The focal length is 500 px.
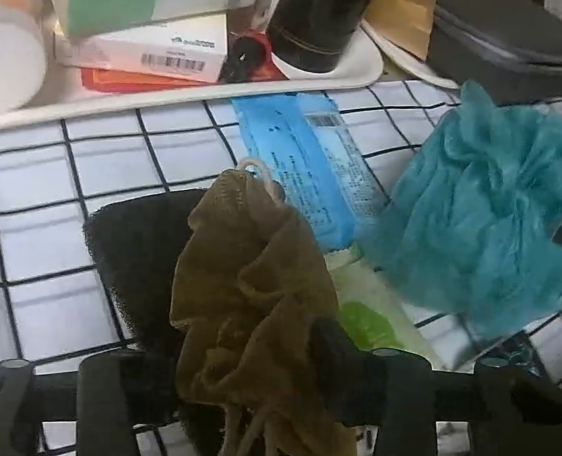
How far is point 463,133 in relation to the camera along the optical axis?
225mm

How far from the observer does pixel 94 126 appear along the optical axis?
0.883ft

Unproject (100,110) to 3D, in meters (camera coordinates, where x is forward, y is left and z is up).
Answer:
(0.267, 0.104, 0.068)

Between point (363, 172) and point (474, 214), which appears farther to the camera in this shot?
point (363, 172)

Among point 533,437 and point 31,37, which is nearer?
point 533,437

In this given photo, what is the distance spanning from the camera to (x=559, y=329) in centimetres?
30.6

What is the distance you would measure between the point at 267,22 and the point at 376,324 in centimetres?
25.2

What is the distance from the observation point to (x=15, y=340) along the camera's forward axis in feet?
0.620

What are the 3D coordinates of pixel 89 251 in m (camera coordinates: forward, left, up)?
(0.221, 0.091, -0.011)

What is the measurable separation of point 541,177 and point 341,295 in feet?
0.374

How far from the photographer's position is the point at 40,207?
228 mm

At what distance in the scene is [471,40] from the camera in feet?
1.211

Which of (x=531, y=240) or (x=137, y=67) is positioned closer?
(x=531, y=240)

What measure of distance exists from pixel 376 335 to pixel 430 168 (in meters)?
0.086

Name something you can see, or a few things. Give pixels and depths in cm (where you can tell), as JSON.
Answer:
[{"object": "brown drawstring pouch", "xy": [254, 286]}, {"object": "black sponge", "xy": [141, 253]}, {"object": "blue packet", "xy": [307, 173], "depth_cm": 28.9}, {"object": "green packet", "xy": [367, 319], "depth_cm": 23.2}, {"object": "white tray", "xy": [101, 101], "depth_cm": 26.5}]

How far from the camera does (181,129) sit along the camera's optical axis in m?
0.291

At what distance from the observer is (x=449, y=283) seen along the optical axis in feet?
0.735

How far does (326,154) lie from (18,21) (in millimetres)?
196
